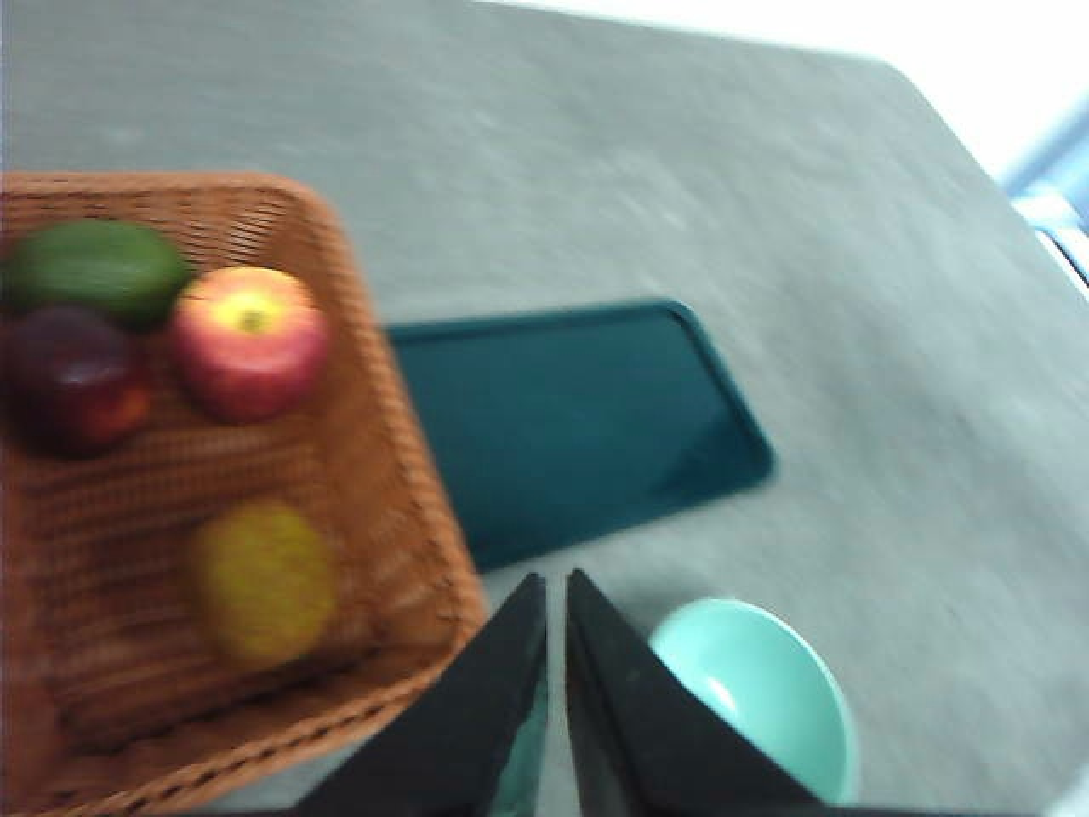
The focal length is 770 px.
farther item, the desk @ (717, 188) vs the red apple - The desk
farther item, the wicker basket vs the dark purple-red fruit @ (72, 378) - The wicker basket
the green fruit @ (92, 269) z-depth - 0.350 meters
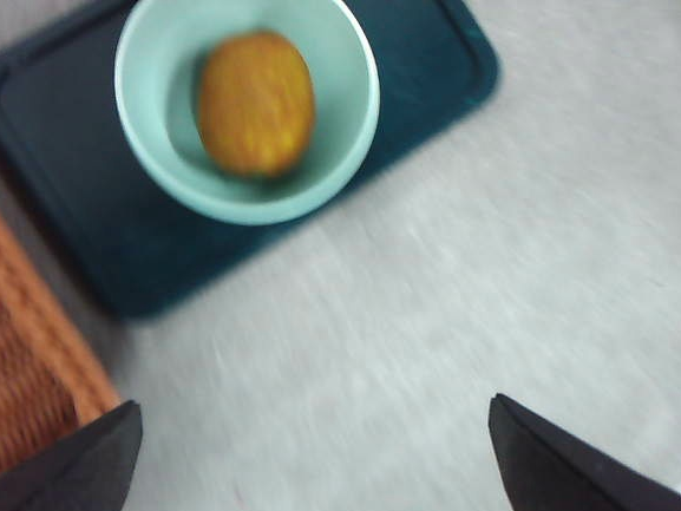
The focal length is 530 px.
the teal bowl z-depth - 0.268 meters
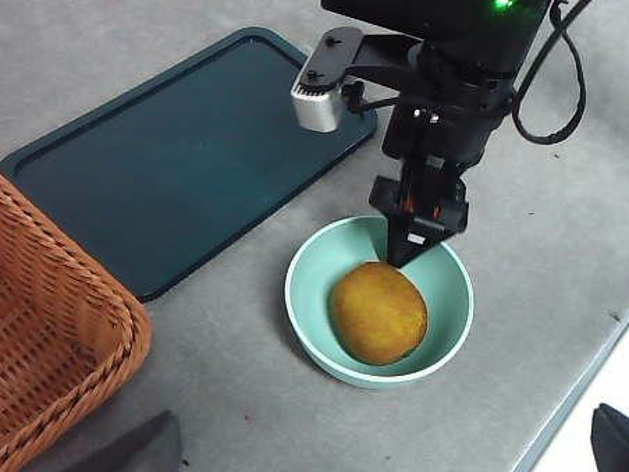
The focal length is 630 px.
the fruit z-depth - 0.407 meters
